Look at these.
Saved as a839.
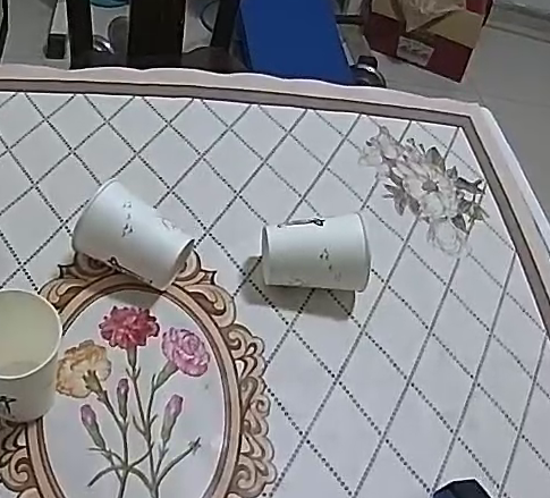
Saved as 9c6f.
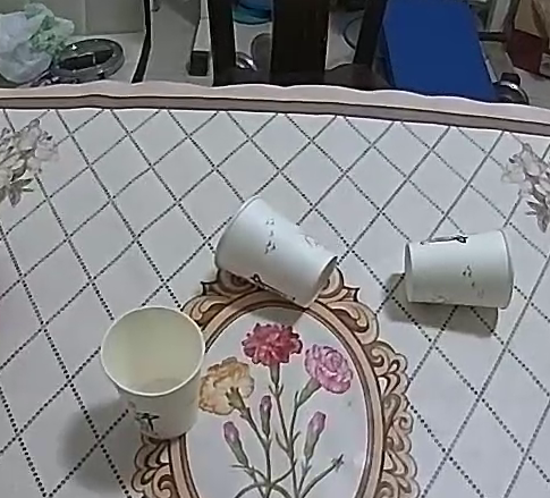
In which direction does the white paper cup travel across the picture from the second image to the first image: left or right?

left

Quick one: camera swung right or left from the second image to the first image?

right

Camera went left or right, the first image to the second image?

left

